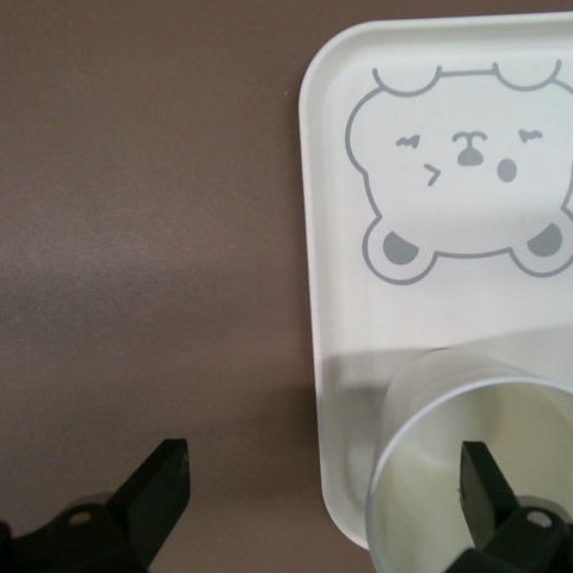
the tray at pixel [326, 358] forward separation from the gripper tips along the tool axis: 0.040 m.
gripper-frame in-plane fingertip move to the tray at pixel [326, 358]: Left: 0.002 m, up: 0.030 m.
